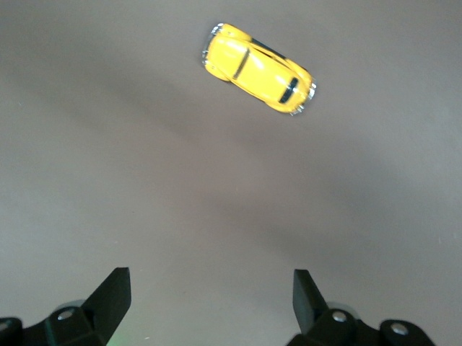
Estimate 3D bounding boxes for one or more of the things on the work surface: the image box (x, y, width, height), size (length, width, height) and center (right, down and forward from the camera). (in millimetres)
- yellow toy car: [202, 23, 114, 92]; [112, 45, 31]; [26, -97, 265] mm

